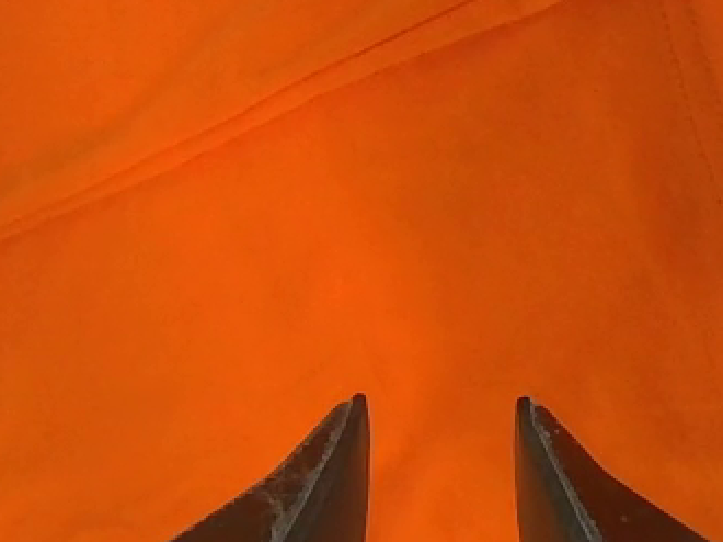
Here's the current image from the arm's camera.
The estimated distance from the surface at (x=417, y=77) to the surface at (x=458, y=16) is 2.2 cm.
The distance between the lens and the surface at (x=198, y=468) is 30.8 cm.
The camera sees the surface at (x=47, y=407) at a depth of 33.5 cm.
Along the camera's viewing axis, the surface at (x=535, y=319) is 24.4 cm out.
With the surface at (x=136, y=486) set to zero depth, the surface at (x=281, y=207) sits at -4.7 cm.
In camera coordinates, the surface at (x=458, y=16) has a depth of 23.4 cm.
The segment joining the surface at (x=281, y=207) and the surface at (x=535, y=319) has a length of 8.8 cm.
